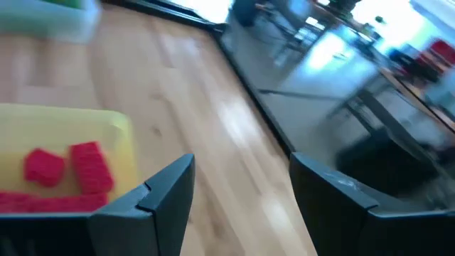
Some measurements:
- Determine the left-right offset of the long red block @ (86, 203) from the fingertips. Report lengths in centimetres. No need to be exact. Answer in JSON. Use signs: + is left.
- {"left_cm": 16}
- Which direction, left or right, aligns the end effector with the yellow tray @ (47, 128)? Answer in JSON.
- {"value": "left"}
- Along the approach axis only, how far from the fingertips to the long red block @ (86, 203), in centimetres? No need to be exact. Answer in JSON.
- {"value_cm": 10}
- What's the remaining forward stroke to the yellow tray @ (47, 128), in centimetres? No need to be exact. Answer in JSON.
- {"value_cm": 14}
